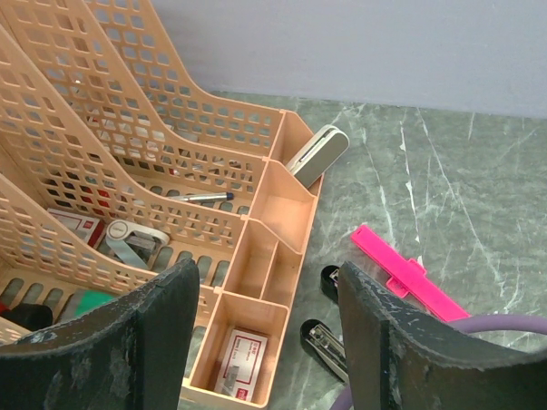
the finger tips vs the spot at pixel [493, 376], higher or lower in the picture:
higher
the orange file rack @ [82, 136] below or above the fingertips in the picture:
above
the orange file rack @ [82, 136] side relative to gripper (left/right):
left
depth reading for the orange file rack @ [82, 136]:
348 millimeters
